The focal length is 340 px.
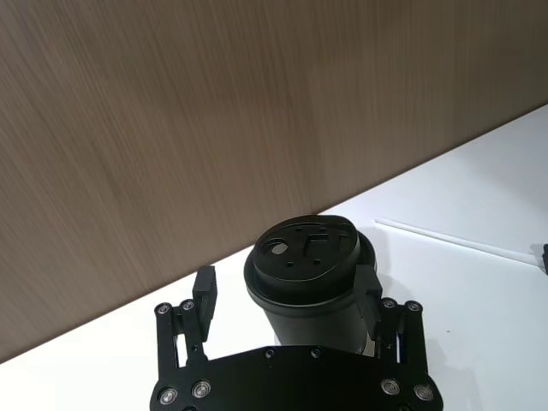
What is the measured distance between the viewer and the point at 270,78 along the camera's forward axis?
0.333m

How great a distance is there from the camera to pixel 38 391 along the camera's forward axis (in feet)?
1.018

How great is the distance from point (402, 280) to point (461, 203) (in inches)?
5.73

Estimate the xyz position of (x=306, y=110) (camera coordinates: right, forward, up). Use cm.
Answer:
(3.5, 36.7, 10.7)

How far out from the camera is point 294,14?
31.4 centimetres

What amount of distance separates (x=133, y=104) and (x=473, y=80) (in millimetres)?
431

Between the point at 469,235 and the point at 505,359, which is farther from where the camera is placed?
the point at 469,235

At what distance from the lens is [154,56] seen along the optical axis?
28.3 centimetres

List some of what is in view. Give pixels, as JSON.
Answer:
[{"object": "cup", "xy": [307, 258]}]

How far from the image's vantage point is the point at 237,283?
370 millimetres

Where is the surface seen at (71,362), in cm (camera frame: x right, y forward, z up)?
(-20.1, 33.1, -15.2)

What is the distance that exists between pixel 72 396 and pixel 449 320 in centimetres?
33.0

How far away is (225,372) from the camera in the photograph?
0.329ft

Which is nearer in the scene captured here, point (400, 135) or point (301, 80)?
point (301, 80)

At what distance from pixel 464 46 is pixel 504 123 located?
18.0 centimetres

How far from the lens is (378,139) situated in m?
0.428

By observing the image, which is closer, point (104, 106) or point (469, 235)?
point (104, 106)

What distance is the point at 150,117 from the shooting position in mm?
304
